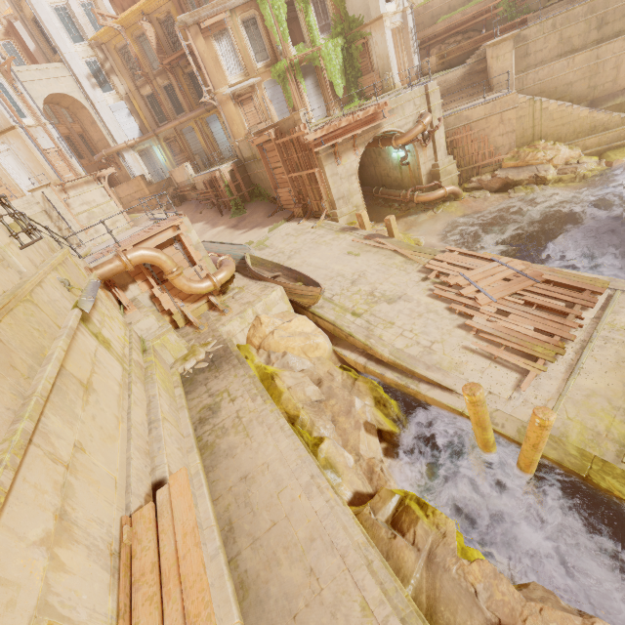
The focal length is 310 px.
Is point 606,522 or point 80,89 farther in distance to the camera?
point 80,89

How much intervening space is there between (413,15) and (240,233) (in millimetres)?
20947

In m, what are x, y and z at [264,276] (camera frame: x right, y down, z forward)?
(-1.95, -1.44, 12.62)

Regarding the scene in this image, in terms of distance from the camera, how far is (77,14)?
27422mm

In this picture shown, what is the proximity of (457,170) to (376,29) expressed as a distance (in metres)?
12.7

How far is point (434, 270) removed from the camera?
1217 centimetres

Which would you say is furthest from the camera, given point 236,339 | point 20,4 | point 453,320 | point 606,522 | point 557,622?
point 20,4

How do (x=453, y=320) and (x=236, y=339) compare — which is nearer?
(x=453, y=320)

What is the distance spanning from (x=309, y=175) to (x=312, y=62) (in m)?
13.5

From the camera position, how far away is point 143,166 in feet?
108

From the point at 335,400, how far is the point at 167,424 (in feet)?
14.3

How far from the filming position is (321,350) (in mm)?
10891

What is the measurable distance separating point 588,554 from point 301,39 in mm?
38059

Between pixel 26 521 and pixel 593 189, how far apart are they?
22420mm

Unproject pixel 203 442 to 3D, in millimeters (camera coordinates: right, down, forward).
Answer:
(-2287, 2738, 6562)

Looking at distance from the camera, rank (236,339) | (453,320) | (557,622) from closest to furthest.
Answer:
(557,622) < (453,320) < (236,339)

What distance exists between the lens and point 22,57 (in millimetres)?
35781

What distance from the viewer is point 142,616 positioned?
2656mm

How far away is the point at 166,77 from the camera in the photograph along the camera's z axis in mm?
29641

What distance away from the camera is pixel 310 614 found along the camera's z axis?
3.70 meters

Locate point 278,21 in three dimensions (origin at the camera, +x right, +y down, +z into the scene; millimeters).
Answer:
(-2412, -20802, 22375)

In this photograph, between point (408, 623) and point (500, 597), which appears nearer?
point (408, 623)

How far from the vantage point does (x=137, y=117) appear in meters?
31.6
